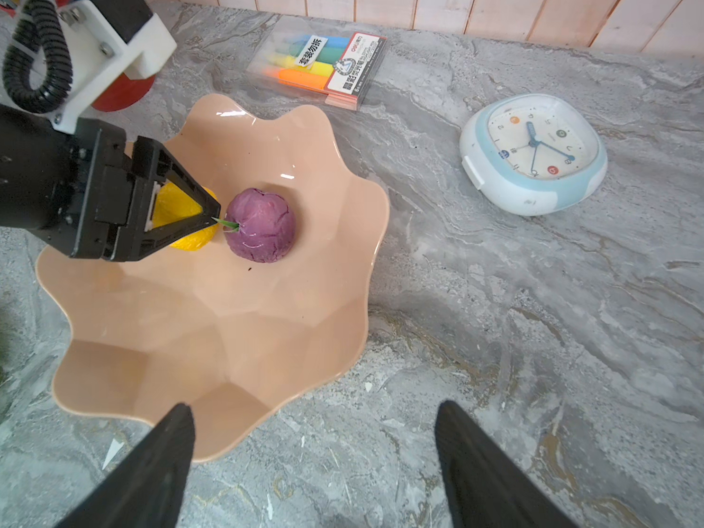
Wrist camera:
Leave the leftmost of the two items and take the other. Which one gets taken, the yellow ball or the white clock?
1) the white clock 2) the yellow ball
1) the white clock
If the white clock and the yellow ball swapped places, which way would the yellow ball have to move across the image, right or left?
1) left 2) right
2) right
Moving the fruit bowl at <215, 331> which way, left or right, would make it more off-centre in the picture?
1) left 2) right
1) left
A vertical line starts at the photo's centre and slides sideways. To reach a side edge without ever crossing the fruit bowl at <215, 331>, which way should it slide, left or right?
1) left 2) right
2) right
